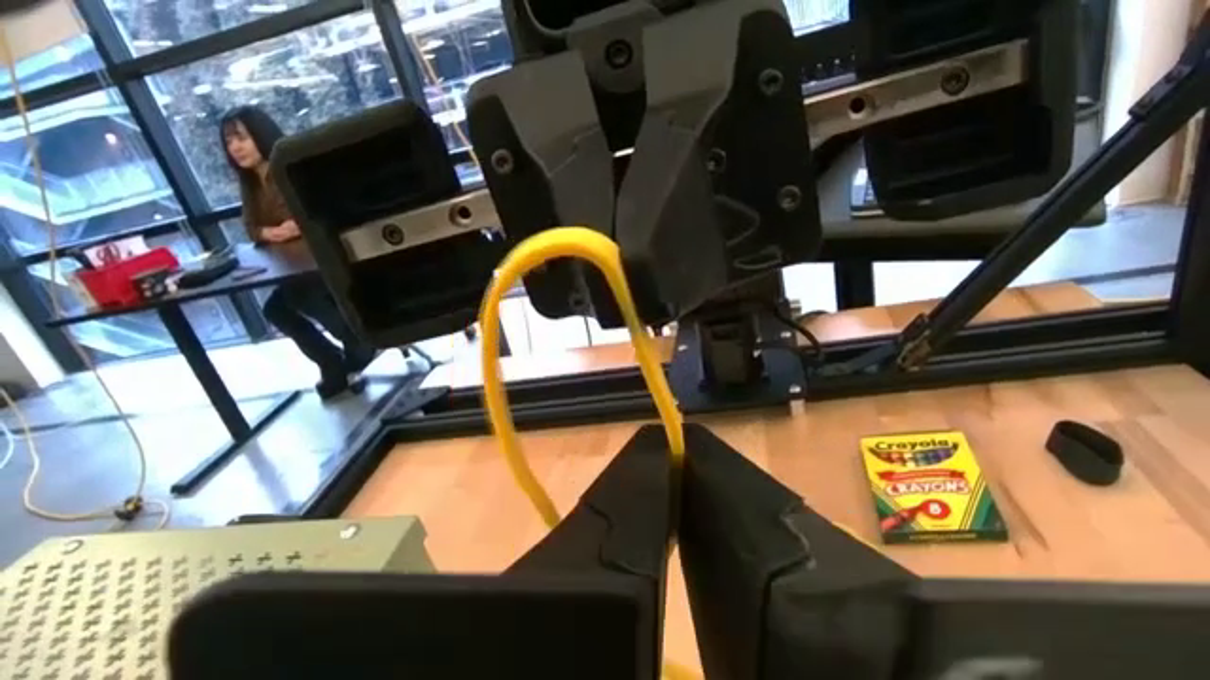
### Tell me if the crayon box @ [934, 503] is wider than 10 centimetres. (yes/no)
No.

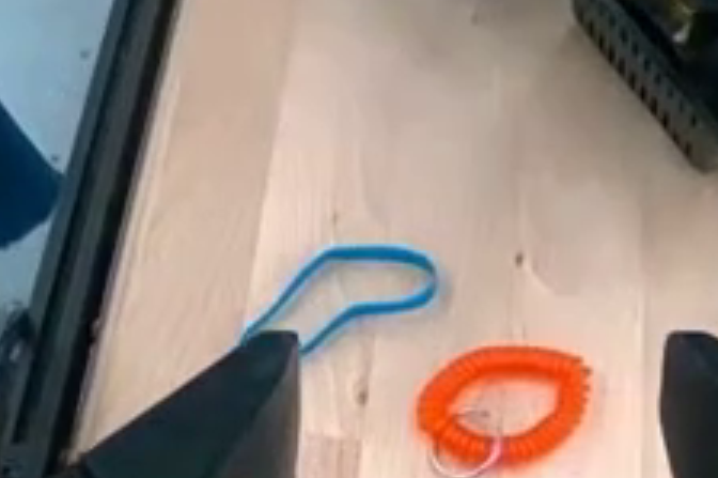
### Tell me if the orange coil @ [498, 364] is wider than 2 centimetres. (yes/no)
Yes.

